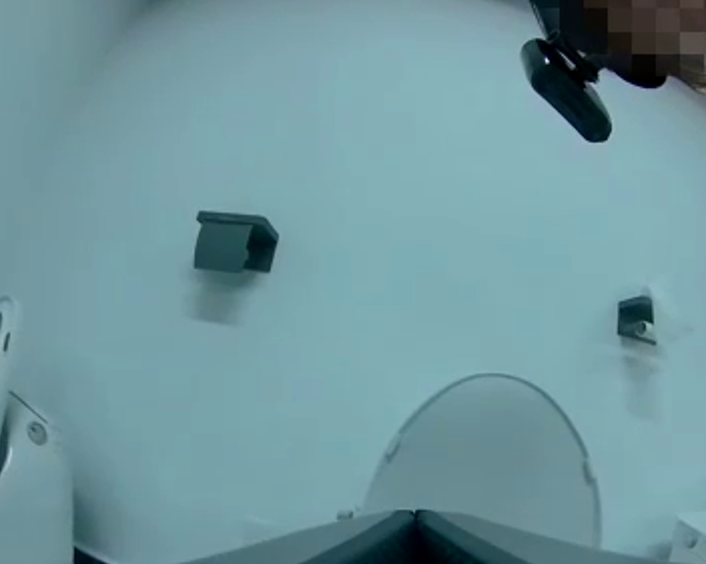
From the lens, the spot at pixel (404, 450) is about 37.2 cm away.
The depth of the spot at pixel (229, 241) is 74.6 cm.
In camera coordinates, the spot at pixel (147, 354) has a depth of 78.9 cm.
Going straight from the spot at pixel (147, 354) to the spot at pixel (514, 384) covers 91.9 cm.
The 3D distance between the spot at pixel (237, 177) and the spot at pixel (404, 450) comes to 88.2 cm.
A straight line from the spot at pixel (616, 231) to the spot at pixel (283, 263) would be 103.8 cm long.
